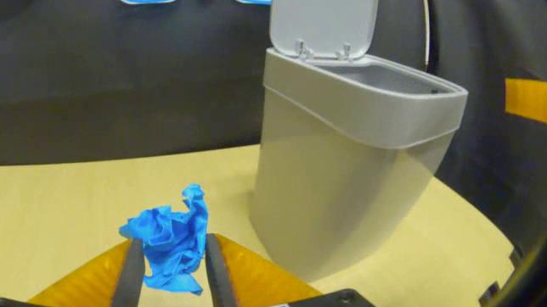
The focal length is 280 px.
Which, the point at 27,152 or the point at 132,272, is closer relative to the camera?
the point at 132,272

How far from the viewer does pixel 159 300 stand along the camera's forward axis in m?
0.27

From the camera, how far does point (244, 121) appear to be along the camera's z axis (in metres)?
0.61

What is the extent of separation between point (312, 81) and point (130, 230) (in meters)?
0.21

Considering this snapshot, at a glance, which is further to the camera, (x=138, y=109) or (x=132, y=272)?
(x=138, y=109)

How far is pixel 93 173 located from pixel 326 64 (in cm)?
48.1

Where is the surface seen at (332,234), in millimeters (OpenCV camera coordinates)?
(72, 100, 289)

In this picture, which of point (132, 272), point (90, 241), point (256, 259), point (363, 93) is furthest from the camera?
point (90, 241)

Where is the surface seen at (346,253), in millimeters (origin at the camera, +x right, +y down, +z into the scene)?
(107, 148, 333)

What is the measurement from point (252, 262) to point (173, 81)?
0.45 m

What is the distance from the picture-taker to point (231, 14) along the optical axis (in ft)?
1.53

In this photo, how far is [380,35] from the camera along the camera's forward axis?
0.65 m

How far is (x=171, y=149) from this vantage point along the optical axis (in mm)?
553

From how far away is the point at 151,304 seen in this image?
26.2cm

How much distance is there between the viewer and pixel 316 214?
0.969 ft

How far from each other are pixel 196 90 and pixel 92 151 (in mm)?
270

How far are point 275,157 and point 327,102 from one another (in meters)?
0.14

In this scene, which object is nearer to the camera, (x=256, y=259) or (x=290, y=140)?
(x=256, y=259)

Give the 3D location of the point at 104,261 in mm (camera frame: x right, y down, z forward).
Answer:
(-72, 62, 101)

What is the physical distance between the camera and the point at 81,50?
14.21 inches

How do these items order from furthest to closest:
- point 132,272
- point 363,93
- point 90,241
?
point 90,241
point 363,93
point 132,272

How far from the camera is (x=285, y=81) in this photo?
299 mm

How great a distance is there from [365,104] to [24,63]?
0.54 metres
